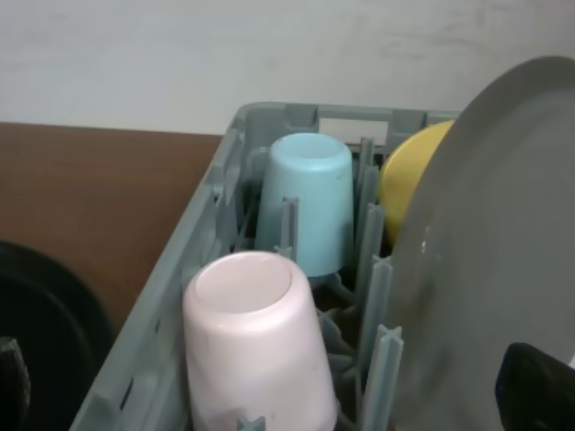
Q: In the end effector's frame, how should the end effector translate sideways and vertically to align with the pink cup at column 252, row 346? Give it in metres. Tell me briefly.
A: It's 0.001 metres left and 0.070 metres down.
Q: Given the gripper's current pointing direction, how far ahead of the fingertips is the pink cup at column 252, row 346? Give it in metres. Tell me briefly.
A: Something like 0.081 metres.
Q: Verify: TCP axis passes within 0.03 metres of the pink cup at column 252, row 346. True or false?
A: false
